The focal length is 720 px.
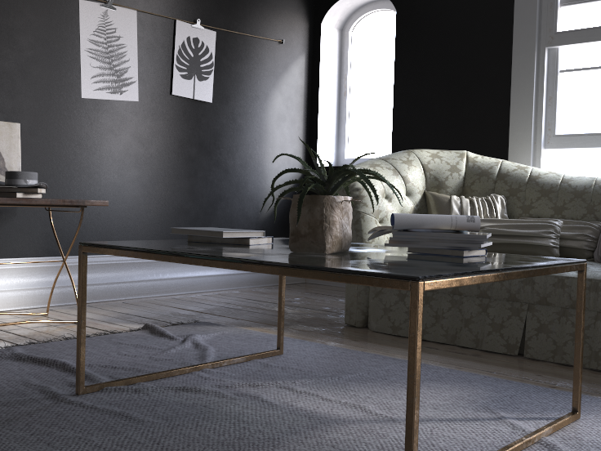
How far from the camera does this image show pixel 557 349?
3.47 m

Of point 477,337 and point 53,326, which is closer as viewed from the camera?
point 477,337

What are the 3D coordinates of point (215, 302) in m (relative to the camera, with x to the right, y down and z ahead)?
(-0.61, 0.56, 5.23)

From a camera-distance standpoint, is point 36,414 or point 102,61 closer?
point 36,414

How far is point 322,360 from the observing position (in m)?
3.35

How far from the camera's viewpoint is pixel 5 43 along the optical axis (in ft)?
14.9

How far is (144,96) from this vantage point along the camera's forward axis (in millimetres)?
5348

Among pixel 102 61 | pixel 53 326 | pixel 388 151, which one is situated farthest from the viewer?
pixel 388 151

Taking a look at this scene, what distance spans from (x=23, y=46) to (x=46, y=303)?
5.43 feet

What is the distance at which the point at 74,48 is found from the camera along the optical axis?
4.91m

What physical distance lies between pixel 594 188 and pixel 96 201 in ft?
9.75

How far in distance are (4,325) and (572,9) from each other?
4.19 metres

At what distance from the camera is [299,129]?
6.63 m

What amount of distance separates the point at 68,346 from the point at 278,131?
3366 millimetres

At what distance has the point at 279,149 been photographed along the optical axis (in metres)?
6.45

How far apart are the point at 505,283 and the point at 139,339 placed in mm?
1903

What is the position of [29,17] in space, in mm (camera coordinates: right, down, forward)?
(-1726, -1326, 4662)

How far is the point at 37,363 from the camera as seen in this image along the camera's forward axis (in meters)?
3.13

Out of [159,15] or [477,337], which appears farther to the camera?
[159,15]

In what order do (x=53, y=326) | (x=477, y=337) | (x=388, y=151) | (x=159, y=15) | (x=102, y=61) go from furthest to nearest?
(x=388, y=151)
(x=159, y=15)
(x=102, y=61)
(x=53, y=326)
(x=477, y=337)

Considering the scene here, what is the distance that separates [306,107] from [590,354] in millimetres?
3959

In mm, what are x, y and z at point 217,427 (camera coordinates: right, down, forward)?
(-264, 645, 2315)

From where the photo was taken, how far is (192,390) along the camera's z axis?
2.74 m
